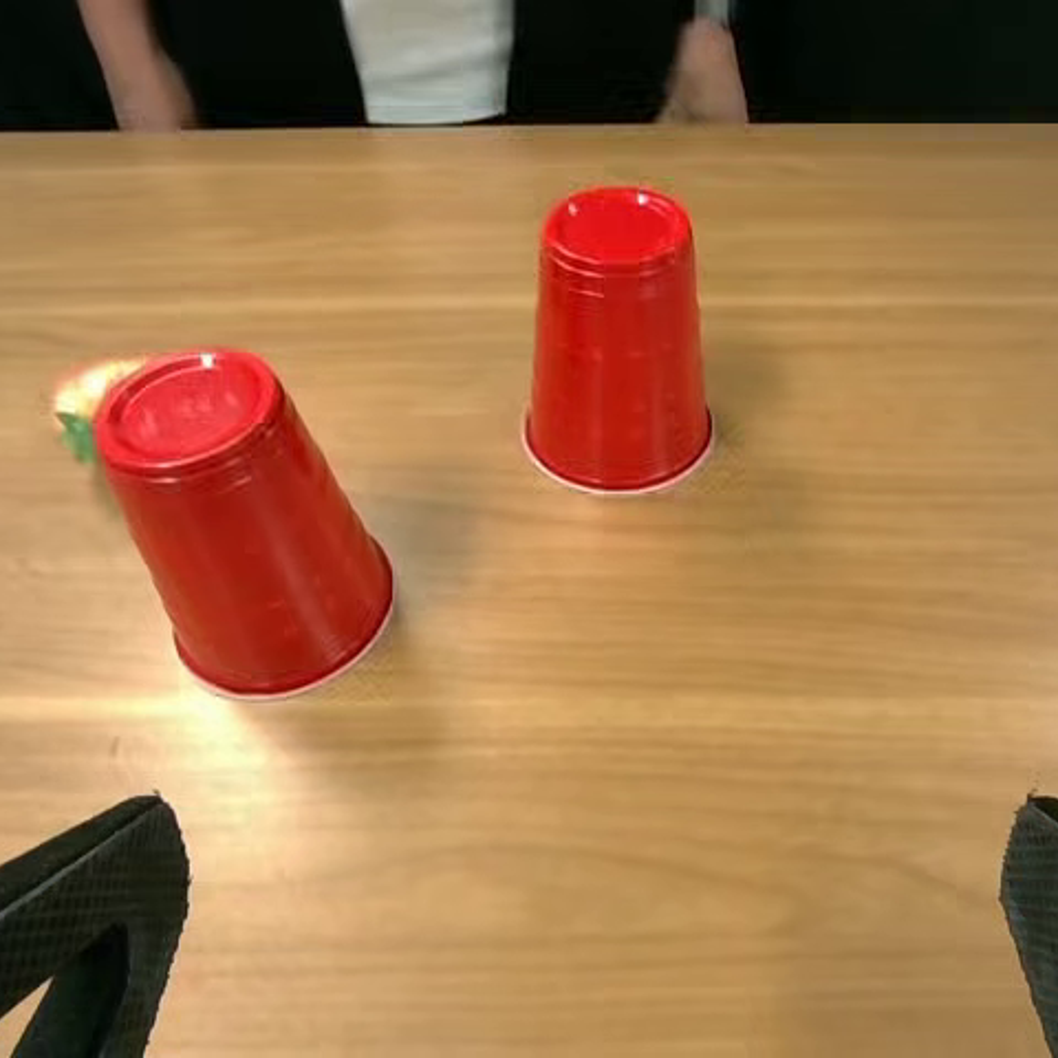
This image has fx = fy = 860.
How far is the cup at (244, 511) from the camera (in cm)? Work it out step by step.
True size ≈ 13.8 cm
Edge pixels: (180, 352), (314, 683)
Size in the image = √((314 - 180)² + (683 - 352)²) = 357 px
Distance = focal length × true size / size in the image = 860 × 13.8 / 357 = 33.2 cm
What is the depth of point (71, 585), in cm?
38.7
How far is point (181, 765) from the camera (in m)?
0.328
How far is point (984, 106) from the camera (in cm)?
92.2
